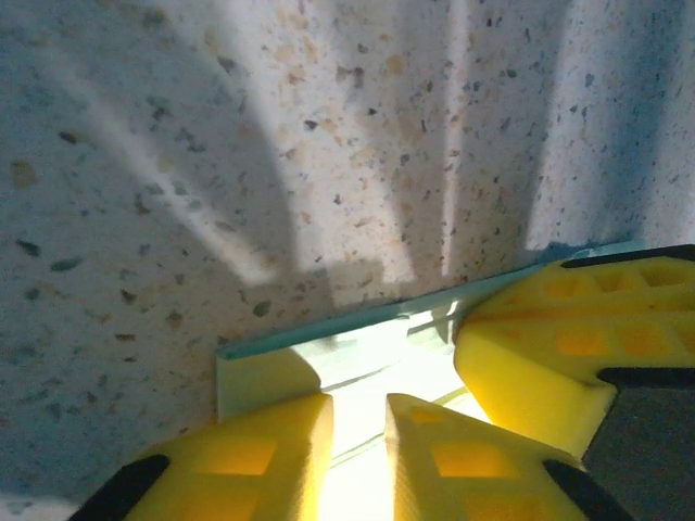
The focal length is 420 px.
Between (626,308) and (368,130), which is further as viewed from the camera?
(626,308)

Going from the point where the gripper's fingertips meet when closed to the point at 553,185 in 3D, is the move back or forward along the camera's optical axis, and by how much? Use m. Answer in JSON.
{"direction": "forward", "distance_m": 0.032}

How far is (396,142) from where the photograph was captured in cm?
8.3

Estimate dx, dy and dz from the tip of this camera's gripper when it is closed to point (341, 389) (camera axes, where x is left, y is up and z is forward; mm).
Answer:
(3, 5, 3)

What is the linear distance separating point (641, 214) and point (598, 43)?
9.4 centimetres

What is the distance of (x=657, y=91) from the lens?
0.148 m

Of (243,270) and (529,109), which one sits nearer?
(243,270)

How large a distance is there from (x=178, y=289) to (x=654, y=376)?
0.088m

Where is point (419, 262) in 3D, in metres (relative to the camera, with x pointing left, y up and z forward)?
(-0.017, -0.001, 0.100)

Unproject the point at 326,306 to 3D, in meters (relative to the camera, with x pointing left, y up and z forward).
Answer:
(0.004, -0.010, 0.087)

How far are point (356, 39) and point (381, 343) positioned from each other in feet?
0.210

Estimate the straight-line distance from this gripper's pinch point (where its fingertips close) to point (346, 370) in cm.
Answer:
1.0

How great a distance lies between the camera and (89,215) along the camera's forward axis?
0.055 metres

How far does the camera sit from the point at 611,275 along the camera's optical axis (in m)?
0.114

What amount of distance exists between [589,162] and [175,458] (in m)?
0.140

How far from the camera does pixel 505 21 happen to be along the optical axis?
90mm

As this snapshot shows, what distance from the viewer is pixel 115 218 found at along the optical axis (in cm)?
5.7

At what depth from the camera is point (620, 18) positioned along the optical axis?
0.117m

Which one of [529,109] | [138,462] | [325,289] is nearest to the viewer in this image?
[138,462]

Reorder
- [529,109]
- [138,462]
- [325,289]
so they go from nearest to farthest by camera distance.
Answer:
[138,462] → [325,289] → [529,109]

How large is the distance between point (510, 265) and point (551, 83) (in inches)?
1.99

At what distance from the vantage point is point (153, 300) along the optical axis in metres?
0.064

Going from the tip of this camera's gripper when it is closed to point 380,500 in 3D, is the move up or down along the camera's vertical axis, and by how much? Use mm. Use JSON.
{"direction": "down", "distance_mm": 38}

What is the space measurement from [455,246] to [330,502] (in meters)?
0.074

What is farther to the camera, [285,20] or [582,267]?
[582,267]

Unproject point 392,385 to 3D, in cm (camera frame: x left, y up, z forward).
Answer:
(-1.2, -3.2, 10.8)

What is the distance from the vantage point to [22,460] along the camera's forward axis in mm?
61
